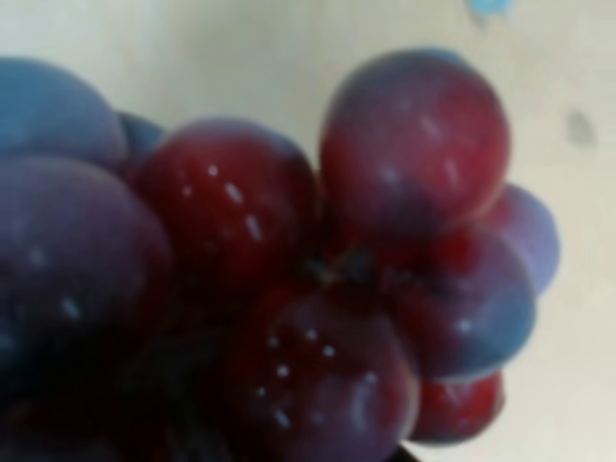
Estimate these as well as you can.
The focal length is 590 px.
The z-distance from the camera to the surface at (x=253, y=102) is 28.8 centimetres.
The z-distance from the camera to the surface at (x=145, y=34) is 28.7 centimetres.
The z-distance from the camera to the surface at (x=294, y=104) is 28.9 centimetres.
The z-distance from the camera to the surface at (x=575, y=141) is 29.3 centimetres.
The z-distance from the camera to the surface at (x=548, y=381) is 27.7 centimetres.
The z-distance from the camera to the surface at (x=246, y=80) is 28.9 centimetres.
